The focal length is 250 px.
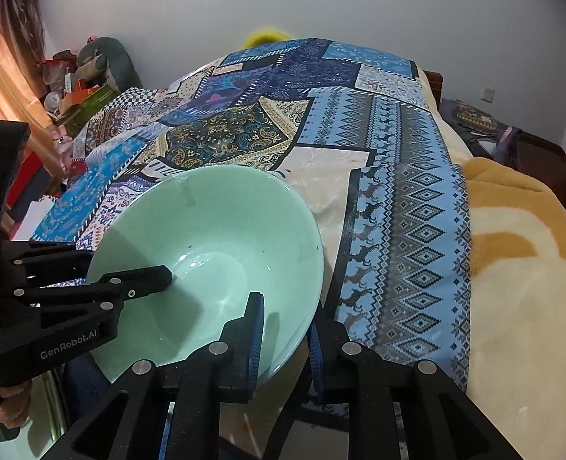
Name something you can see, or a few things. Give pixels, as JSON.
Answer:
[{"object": "bed", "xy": [529, 296]}, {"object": "tan blanket", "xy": [521, 264]}]

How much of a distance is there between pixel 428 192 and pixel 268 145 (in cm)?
20.7

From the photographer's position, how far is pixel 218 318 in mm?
146

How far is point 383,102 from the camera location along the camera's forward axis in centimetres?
29.5

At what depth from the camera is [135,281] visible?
0.13 metres

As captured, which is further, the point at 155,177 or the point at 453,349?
the point at 155,177

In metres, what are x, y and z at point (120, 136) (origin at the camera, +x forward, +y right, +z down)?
(0.456, -0.371, -0.220)

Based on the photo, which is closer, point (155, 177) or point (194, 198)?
point (194, 198)

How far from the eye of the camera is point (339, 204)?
0.17 meters

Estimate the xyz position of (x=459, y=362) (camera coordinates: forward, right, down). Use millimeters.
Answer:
(88, 89, 65)

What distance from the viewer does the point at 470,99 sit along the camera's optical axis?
3.265 ft

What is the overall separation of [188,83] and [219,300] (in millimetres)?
661

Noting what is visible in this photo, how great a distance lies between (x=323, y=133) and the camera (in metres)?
0.29

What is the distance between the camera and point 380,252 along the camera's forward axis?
0.487 ft

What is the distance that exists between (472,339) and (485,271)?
37mm

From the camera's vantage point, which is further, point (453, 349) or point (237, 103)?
point (237, 103)

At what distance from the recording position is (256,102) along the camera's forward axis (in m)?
0.35

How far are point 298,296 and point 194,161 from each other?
238mm
